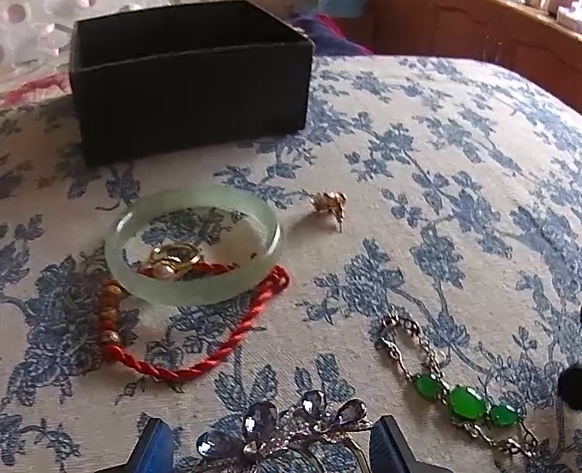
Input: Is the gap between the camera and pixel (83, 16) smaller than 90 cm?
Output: No
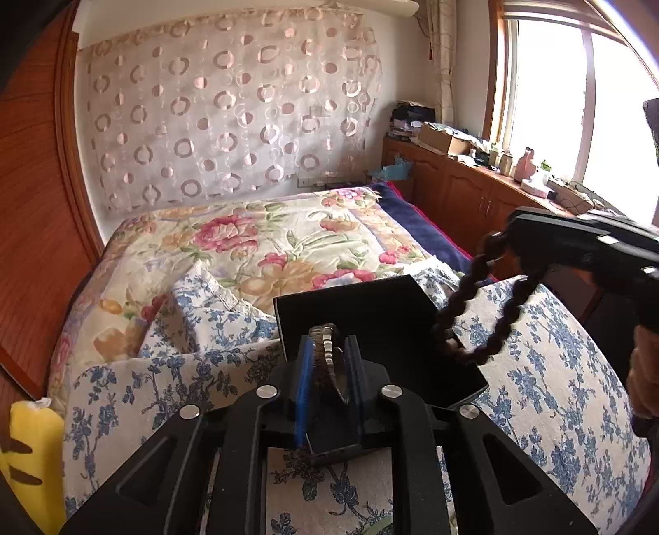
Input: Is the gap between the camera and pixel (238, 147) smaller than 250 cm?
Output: Yes
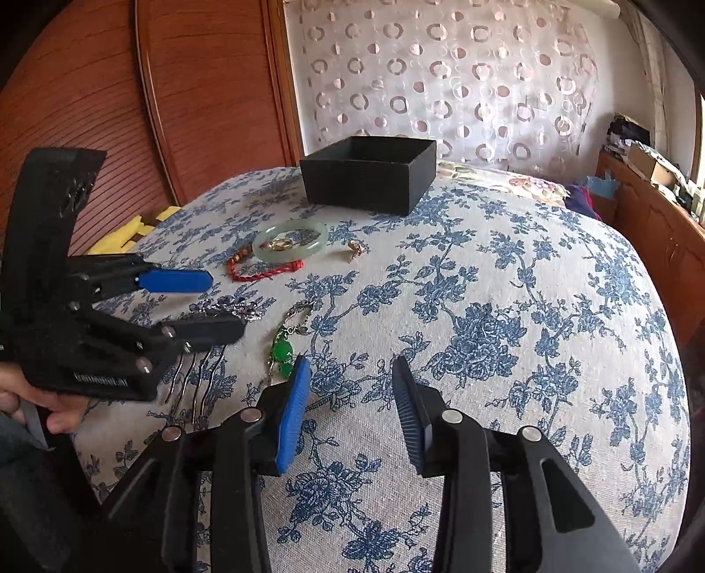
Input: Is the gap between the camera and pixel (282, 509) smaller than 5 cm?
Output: No
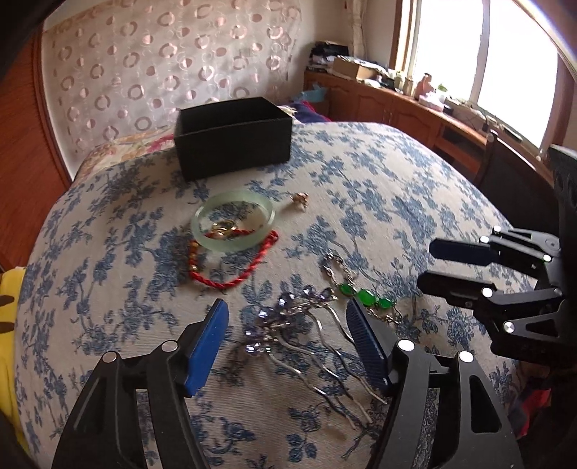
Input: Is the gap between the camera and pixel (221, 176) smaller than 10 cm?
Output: No
